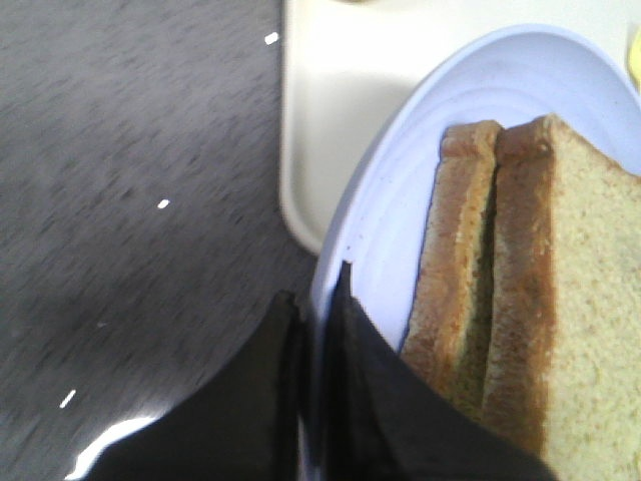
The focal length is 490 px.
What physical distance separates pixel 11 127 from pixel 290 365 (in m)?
0.182

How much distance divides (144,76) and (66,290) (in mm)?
106

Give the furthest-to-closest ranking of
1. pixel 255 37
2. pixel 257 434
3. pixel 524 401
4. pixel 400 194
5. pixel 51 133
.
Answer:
pixel 255 37
pixel 51 133
pixel 400 194
pixel 524 401
pixel 257 434

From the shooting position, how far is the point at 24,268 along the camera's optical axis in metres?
0.204

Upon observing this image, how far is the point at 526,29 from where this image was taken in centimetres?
15.9

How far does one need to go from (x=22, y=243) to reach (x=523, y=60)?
20.8cm

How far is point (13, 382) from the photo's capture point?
195mm

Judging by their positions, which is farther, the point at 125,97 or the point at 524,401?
the point at 125,97

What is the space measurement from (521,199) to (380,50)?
176 mm

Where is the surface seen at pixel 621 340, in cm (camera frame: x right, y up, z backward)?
(10.0, -4.0, -16.4)

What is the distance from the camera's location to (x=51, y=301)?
0.205 meters

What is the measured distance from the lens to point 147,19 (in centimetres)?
24.6

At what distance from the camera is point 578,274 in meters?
0.156

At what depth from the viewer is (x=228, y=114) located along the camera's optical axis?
254 mm

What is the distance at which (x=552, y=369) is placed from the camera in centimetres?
14.2

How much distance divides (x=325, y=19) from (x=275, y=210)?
12.2 cm

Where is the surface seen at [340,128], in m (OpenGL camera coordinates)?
(0.011, 0.051, -0.281)

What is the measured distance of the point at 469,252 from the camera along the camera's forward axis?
163 millimetres

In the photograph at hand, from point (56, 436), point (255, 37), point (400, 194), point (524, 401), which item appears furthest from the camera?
point (255, 37)

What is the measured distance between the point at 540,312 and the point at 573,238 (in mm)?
28

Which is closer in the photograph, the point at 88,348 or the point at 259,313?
the point at 88,348

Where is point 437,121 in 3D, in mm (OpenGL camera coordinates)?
(41, 34, -175)
